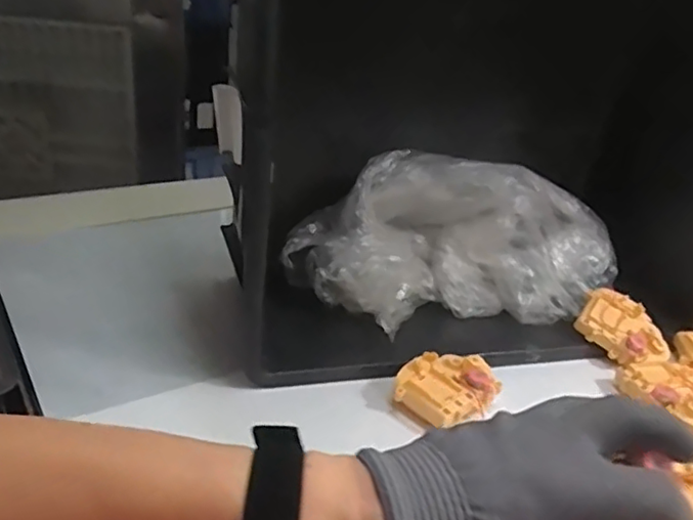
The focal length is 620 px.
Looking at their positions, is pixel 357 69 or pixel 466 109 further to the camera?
pixel 466 109

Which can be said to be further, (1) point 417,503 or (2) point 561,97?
(2) point 561,97

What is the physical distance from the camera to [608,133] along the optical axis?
2.659 ft

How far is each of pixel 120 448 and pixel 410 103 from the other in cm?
57.0

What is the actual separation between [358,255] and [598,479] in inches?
16.52

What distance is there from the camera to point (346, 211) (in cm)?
66.7

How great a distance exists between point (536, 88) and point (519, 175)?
0.534ft

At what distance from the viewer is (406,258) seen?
667mm

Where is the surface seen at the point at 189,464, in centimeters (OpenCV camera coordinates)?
(-6.2, 8.1, 24.3)

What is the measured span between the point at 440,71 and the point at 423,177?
0.139 metres

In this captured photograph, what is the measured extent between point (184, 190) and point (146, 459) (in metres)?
0.757

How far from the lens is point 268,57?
0.465 m

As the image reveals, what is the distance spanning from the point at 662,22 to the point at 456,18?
0.243 metres

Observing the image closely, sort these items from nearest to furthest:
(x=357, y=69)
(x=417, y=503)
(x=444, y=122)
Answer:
(x=417, y=503)
(x=357, y=69)
(x=444, y=122)

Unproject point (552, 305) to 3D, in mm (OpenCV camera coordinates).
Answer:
(230, 51, 708)

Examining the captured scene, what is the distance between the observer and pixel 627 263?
2.457ft

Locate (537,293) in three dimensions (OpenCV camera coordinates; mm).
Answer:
(212, 37, 702)

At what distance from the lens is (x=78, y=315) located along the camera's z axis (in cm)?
66.9

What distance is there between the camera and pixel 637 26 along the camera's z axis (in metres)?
0.732

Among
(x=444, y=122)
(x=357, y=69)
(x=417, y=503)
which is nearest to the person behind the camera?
(x=417, y=503)

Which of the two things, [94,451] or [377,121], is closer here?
[94,451]

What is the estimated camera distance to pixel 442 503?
0.237 m

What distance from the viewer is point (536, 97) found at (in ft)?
2.549
